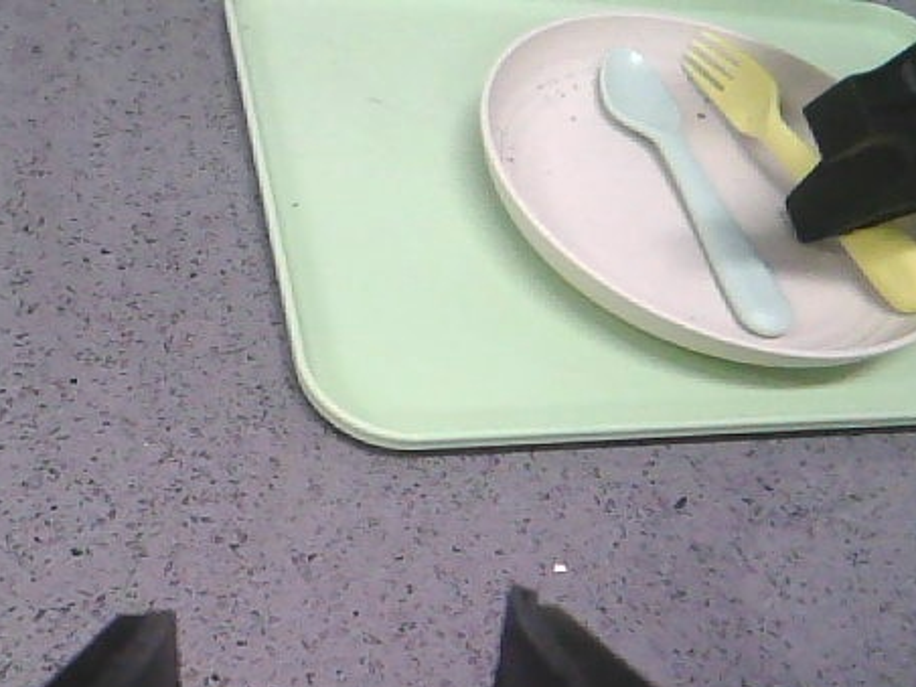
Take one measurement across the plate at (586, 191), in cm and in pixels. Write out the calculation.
Actual span ≈ 19.3 cm
Edges: (505, 51), (895, 349)
Apparent span = √((895 − 505)² + (349 − 51)²) = 491 px
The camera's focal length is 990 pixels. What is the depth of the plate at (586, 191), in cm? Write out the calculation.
Distance from the camera = focal length × actual span ÷ apparent span = 990 × 19.3 ÷ 491 = 38.9 cm
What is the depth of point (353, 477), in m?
0.313
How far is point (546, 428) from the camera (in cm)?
32.1
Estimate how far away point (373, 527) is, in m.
0.304
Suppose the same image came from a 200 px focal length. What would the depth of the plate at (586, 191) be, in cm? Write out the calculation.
Distance from the camera = focal length × actual span ÷ apparent span = 200 × 19.3 ÷ 491 = 7.9 cm
